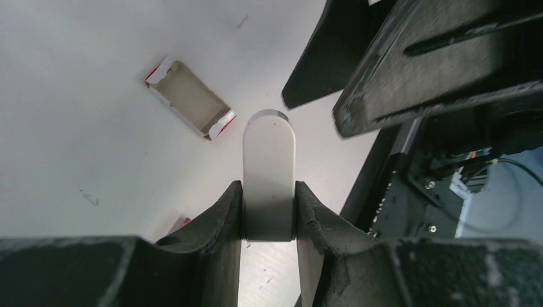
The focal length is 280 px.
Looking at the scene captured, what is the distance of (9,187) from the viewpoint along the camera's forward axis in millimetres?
197

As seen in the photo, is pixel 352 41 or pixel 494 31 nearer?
pixel 494 31

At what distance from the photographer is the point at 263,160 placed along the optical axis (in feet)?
0.37

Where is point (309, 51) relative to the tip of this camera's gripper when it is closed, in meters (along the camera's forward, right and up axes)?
(0.037, 0.026, 0.088)

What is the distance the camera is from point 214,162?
257mm

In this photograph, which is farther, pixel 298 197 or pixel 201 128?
pixel 201 128

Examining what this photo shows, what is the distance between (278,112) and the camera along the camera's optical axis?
11.2 centimetres

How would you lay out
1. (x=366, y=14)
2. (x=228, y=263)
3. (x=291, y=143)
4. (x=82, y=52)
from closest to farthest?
1. (x=228, y=263)
2. (x=291, y=143)
3. (x=366, y=14)
4. (x=82, y=52)

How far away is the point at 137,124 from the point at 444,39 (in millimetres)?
228

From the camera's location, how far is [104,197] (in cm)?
21.8

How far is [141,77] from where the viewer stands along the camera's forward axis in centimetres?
24.8

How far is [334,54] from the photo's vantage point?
7.46 inches

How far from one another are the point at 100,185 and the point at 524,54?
0.868 ft

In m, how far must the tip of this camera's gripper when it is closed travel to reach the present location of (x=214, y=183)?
0.12

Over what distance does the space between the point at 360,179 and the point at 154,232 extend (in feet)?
0.73

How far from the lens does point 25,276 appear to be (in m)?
0.03

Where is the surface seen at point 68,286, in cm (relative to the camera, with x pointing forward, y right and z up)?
(3.1, -2.3, -1.5)

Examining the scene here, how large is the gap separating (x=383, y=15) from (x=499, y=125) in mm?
192

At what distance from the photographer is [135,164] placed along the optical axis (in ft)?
0.76

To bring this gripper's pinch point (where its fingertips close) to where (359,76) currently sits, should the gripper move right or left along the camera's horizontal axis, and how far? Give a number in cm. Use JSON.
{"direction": "right", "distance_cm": 3.2}

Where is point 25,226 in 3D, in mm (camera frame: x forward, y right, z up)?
(196, -178, -50)

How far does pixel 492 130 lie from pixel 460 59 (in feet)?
0.82

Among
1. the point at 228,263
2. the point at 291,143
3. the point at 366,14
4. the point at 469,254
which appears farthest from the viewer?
the point at 366,14

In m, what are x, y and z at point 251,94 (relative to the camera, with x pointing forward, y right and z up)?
(0.286, -0.023, 0.064)

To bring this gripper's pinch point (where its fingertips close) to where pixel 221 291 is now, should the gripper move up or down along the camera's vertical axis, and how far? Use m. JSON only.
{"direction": "down", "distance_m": 0.018}

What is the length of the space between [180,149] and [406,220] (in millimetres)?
263

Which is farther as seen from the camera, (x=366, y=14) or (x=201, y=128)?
(x=201, y=128)
